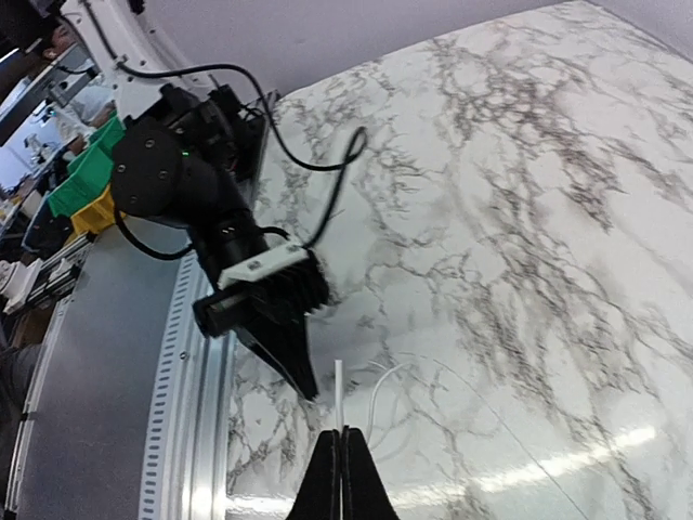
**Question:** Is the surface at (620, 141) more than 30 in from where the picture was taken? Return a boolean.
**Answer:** false

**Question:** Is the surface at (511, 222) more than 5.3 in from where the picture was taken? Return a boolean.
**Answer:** true

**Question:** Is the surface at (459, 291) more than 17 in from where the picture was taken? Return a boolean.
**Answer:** false

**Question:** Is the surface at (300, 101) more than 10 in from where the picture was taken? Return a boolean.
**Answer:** true

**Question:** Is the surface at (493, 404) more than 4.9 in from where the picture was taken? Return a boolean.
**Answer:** true

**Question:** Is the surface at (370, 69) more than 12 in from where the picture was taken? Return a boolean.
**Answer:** true

